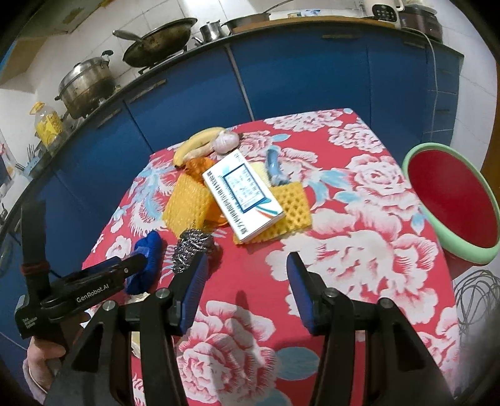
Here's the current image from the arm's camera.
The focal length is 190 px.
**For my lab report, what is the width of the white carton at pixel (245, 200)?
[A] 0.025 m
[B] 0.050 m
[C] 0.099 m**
[B] 0.050 m

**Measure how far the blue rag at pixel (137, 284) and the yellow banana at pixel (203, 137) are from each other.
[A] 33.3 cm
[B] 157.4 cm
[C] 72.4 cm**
[A] 33.3 cm

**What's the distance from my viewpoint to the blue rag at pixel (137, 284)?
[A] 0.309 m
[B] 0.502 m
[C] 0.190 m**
[C] 0.190 m

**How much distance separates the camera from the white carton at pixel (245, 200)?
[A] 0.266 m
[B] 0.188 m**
[B] 0.188 m

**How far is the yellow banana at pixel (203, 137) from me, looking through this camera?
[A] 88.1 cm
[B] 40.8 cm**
[B] 40.8 cm

